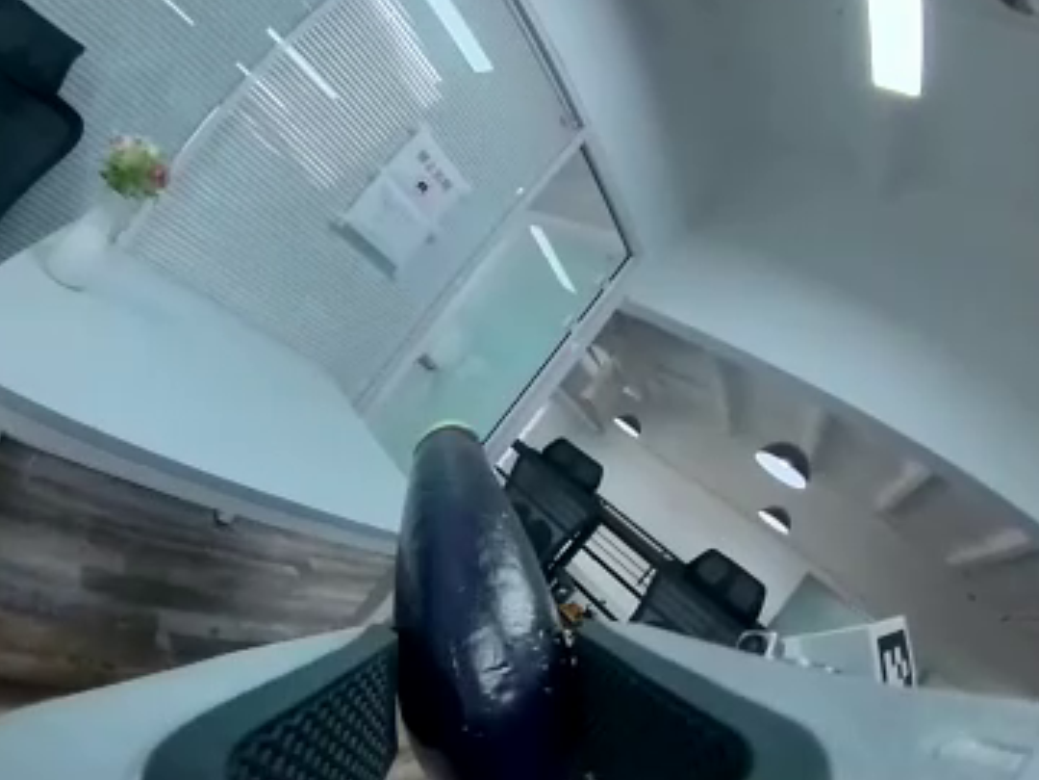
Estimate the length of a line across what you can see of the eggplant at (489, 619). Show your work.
Physical size ≈ 4.0 cm
Endpoints: (396, 626), (558, 615)
Size in pixels = √((558 − 396)² + (626 − 615)²) = 162 px
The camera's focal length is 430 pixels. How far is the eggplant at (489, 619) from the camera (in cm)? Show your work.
Depth = focal length × physical size ÷ size in pixels = 430 × 4.0 ÷ 162 = 10.6 cm
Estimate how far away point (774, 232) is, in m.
2.305
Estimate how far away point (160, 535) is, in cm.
127.2
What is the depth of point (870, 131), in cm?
171.7
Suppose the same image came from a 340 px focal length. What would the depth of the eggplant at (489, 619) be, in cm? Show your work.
Depth = focal length × physical size ÷ size in pixels = 340 × 4.0 ÷ 162 = 8.4 cm
